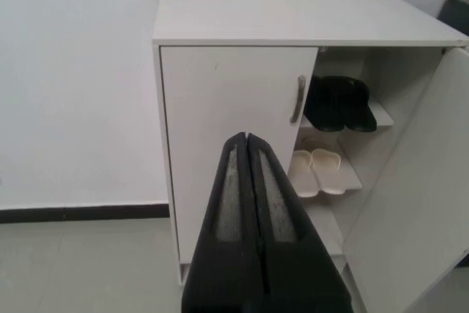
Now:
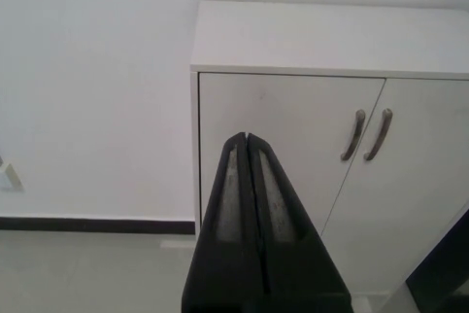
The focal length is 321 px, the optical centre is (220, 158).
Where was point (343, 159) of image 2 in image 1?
[291, 122]
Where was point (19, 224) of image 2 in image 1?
out of view
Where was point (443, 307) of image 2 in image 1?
hidden
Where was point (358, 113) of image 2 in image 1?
[300, 78]
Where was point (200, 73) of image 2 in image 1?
[161, 46]
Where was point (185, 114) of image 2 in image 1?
[155, 98]
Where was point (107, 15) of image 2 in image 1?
[76, 5]
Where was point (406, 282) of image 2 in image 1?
hidden
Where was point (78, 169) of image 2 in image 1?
[54, 157]
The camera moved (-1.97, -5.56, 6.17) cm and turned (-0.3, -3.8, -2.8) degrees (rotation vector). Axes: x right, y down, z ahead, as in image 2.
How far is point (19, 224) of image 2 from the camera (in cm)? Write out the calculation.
In image 1: out of view, so can't triangulate
Estimated depth ≈ 96.5 cm
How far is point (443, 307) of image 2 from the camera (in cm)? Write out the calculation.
In image 1: hidden, so can't triangulate
Estimated depth ≈ 81.0 cm
